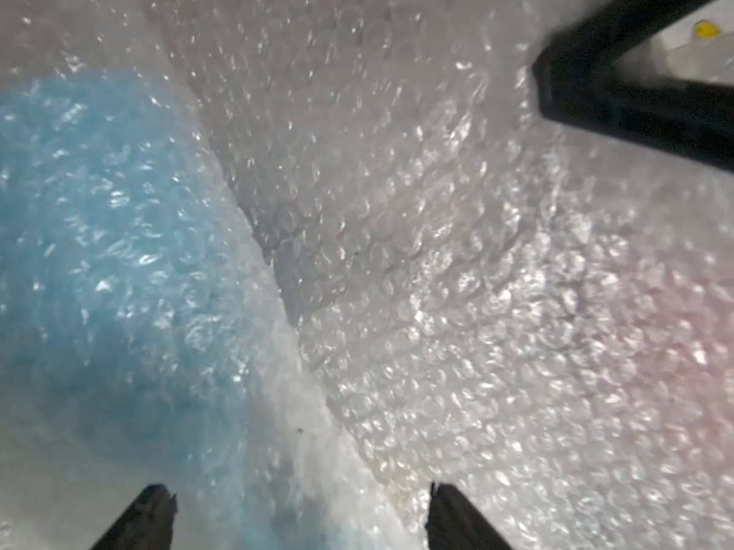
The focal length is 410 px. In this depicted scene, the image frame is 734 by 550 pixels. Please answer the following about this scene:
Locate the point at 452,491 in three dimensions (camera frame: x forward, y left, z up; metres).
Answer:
(0.091, -0.017, -0.044)

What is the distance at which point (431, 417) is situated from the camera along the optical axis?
0.154m

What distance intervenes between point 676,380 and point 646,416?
1.4cm

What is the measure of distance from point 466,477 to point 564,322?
64mm

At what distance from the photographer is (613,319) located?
0.144 m

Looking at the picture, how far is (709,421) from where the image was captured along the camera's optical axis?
5.84 inches

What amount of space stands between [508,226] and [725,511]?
0.115m

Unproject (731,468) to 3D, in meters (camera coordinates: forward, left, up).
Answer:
(0.151, -0.115, -0.059)

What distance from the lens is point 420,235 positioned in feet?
0.460

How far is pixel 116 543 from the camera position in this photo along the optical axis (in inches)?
2.68

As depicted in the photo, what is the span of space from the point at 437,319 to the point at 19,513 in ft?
0.539

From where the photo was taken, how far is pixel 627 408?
151 mm

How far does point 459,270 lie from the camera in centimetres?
14.3

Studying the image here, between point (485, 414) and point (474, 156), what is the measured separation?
0.084 metres

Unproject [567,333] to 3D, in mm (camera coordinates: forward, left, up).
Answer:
(146, -64, -18)

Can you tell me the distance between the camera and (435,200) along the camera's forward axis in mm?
138

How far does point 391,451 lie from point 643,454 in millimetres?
84

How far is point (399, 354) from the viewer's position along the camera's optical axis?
0.148 metres
